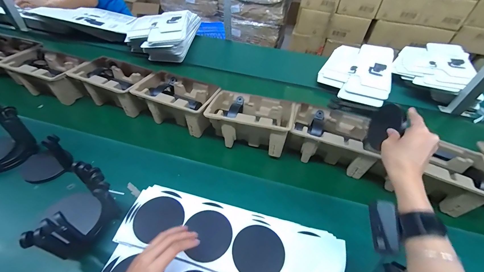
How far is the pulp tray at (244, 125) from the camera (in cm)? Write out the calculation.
Edge pixels: (203, 112), (289, 129)
Real span ≈ 25.1 cm
Apparent span = √((289 − 203)² + (129 − 112)²) = 88 px
Focal length ≈ 220 px
Distance = focal length × real span / apparent span = 220 × 25.1 / 88 = 62.8 cm
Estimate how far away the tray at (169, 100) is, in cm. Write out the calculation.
Edge pixels: (129, 90), (203, 113)
Real span ≈ 23.6 cm
Apparent span = √((203 − 129)² + (113 − 90)²) = 77 px
Distance = focal length × real span / apparent span = 220 × 23.6 / 77 = 67.4 cm
